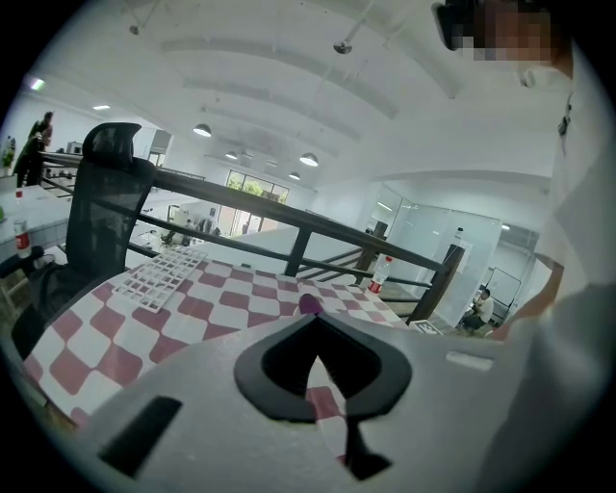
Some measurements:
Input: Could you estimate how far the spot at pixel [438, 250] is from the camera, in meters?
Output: 3.100 m.
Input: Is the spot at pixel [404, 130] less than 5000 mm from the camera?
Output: Yes.
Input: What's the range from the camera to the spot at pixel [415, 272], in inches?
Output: 140.6 in.
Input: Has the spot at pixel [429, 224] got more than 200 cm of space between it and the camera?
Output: Yes.
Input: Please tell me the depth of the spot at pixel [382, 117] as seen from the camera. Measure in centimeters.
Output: 263.6 cm.
